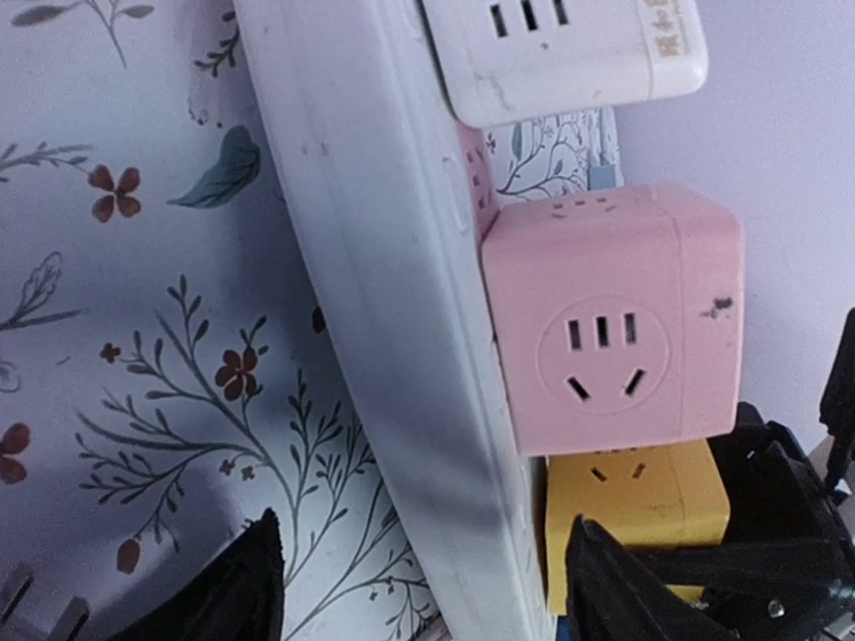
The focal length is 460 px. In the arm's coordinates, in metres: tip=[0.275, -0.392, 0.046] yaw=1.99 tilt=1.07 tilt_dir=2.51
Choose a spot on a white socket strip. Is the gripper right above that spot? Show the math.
White socket strip: pixel (361, 126)
Where the gripper would land: (300, 503)
Offset right in the image ≈ -0.024 m (measured parallel to the ground, though from here the point appears right of the landing spot)
Offset up in the image ≈ 0.084 m
Image right, in the arm's axes = (cos(yaw), sin(yaw)) = (cos(1.99), sin(1.99)) = (-0.407, 0.913)
Image up, in the arm's axes = (-sin(yaw), cos(yaw)) = (-0.913, -0.407)
Move = offset right × image right + offset up × image up = -0.024 × (-0.407, 0.913) + 0.084 × (-0.913, -0.407) = (-0.067, -0.056) m
Goal = tip + move = (0.275, -0.392) + (-0.067, -0.056) = (0.208, -0.448) m
Length of the move = √((-0.067)² + (-0.056)²) = 0.087 m
Lined up (within 0.02 m)? 0.087 ≥ 0.02, so no
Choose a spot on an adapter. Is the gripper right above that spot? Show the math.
Adapter: pixel (616, 287)
Where the gripper would land: (300, 503)
Offset right in the image ≈ 0.020 m
Offset up in the image ≈ 0.057 m
Image right, in the arm's axes = (cos(yaw), sin(yaw)) = (cos(1.99), sin(1.99)) = (-0.407, 0.913)
Image up, in the arm's axes = (-sin(yaw), cos(yaw)) = (-0.913, -0.407)
Move = offset right × image right + offset up × image up = 0.020 × (-0.407, 0.913) + 0.057 × (-0.913, -0.407) = (-0.060, -0.005) m
Goal = tip + move = (0.275, -0.392) + (-0.060, -0.005) = (0.215, -0.397) m
Length of the move = √((-0.060)² + (-0.005)²) = 0.060 m
Lined up (within 0.02 m)? 0.060 ≥ 0.02, so no
